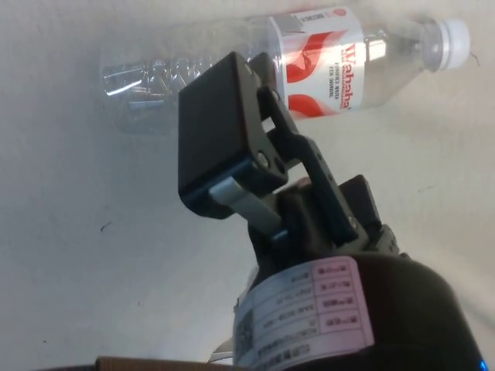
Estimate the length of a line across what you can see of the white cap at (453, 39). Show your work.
Real size ≈ 2.9 cm
Edge pixels: (453, 19), (455, 67)
Size in pixels = √((455 - 453)² + (67 - 19)²) = 48 px
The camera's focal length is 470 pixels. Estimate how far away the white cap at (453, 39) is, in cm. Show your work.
Depth = focal length · real size / size in pixels = 470 · 2.9 / 48 = 28.4 cm
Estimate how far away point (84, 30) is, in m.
0.307
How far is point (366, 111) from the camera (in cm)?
37.4
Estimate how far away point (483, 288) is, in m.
0.567
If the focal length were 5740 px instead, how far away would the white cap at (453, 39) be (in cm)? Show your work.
Depth = focal length · real size / size in pixels = 5740 · 2.9 / 48 = 346.8 cm
